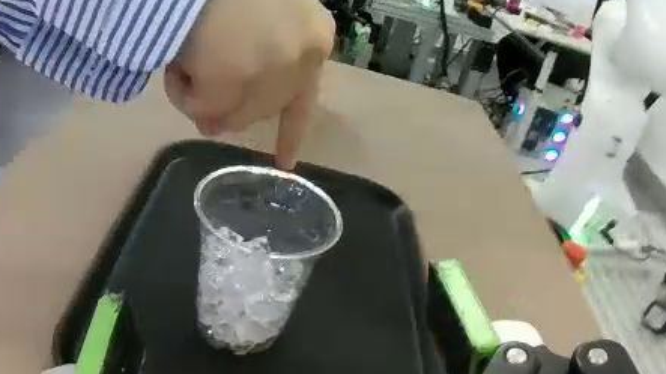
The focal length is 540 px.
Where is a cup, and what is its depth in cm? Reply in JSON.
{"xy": [260, 263], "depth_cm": 30.8}
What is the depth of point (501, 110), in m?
2.798
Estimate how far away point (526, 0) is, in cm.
241.8
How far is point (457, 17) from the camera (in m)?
2.449
